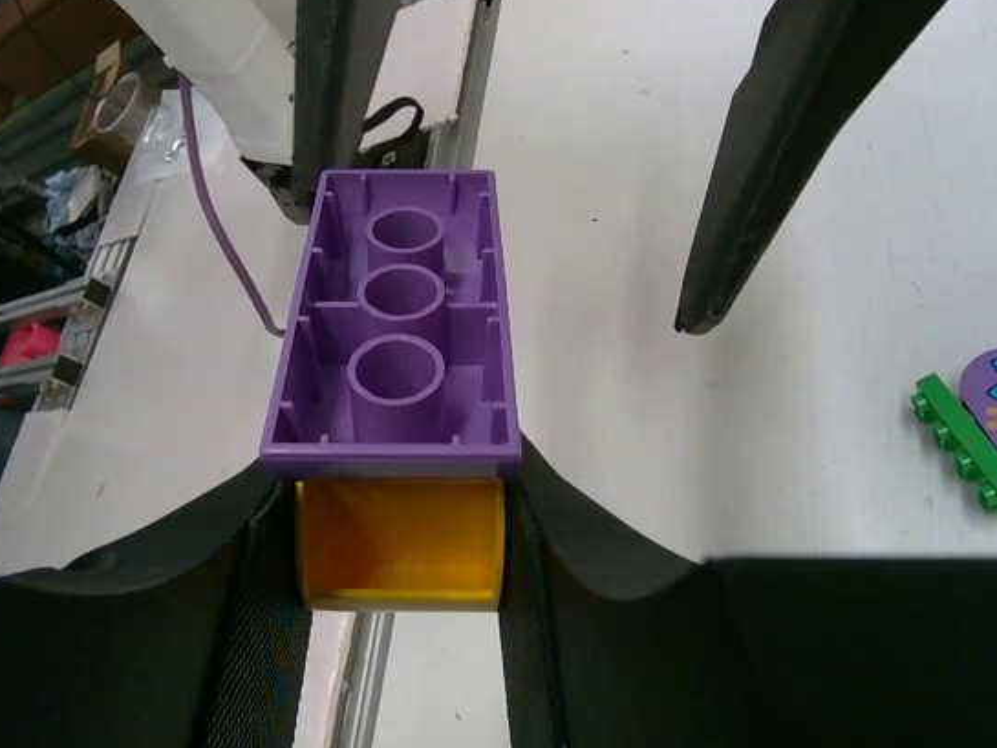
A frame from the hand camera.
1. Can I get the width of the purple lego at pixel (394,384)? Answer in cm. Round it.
3 cm
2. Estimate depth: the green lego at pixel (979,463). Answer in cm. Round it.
31 cm
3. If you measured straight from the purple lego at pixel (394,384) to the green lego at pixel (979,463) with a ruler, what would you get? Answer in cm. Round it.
32 cm
